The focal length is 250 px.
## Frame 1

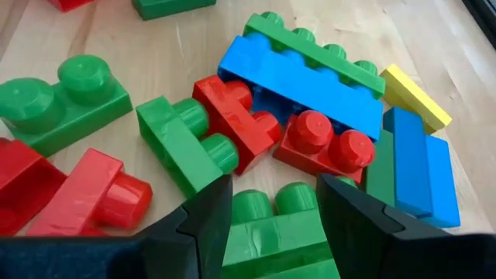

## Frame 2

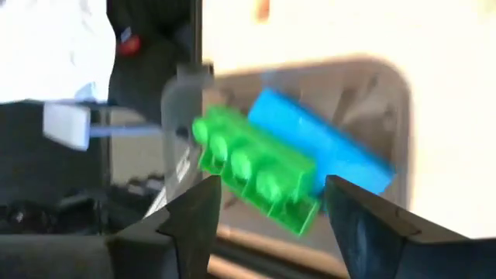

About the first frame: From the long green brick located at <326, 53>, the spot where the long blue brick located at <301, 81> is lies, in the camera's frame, 24 millimetres to the left, 28 millimetres down and 21 millimetres back.
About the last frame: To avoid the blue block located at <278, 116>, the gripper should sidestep left.
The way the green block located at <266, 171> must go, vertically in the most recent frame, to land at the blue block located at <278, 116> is up.
